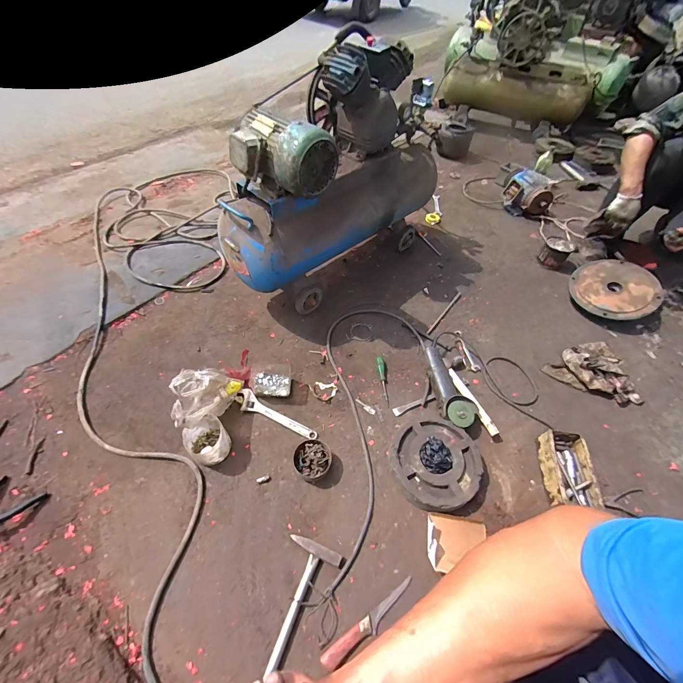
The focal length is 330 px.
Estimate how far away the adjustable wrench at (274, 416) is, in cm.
100.3
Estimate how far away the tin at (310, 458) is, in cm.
91.4
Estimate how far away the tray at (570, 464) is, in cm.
92.1
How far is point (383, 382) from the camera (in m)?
1.107
